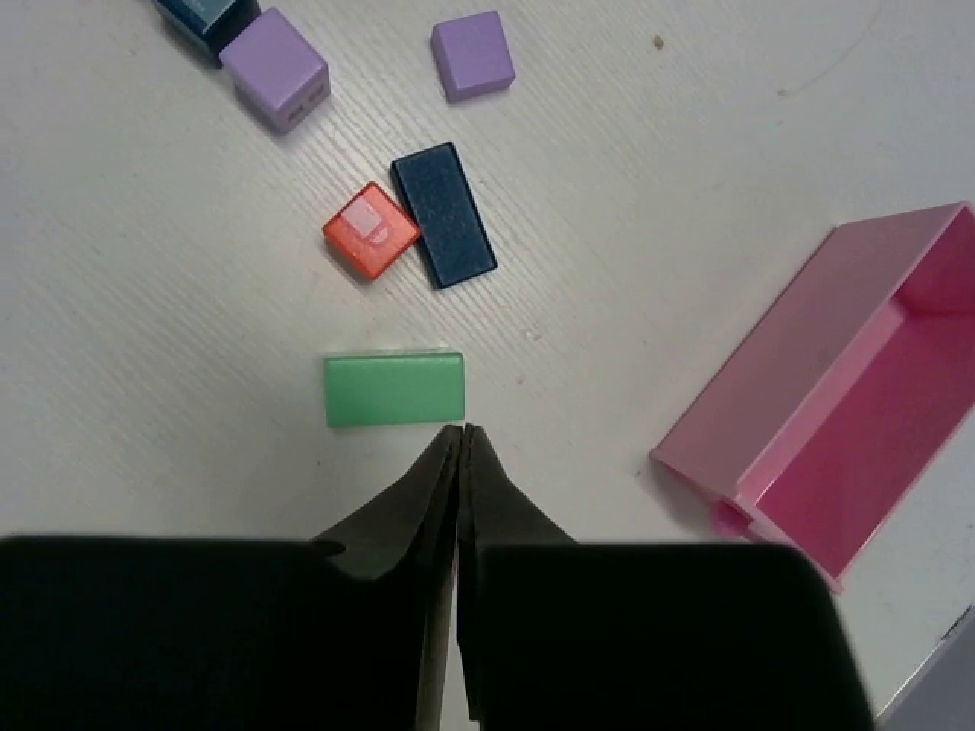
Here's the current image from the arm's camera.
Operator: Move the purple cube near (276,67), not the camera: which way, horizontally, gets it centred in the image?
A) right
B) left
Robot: A) right
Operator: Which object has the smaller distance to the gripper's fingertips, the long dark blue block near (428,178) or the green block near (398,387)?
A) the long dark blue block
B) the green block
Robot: B) the green block
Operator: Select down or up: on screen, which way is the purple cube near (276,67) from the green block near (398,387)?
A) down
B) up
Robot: B) up
